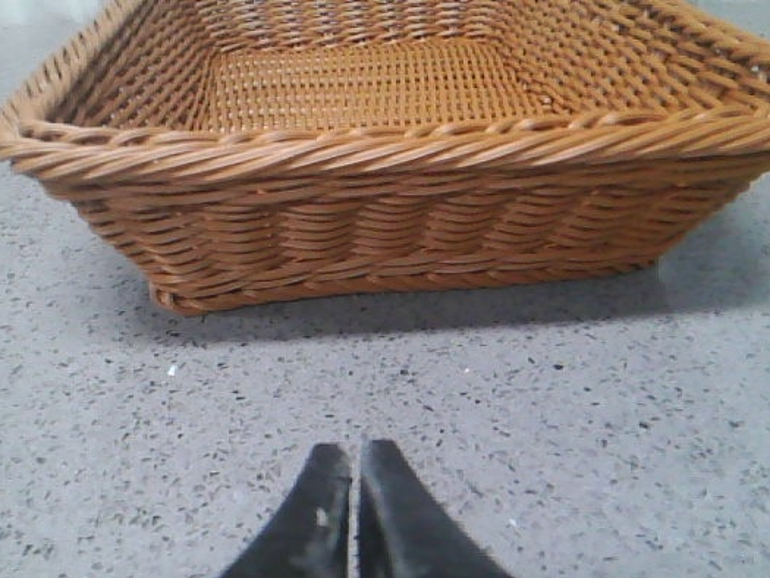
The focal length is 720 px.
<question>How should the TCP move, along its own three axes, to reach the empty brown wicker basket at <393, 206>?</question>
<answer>Right by 14 mm, up by 32 mm and forward by 103 mm.</answer>
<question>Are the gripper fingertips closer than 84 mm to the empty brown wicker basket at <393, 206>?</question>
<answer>Nope.</answer>
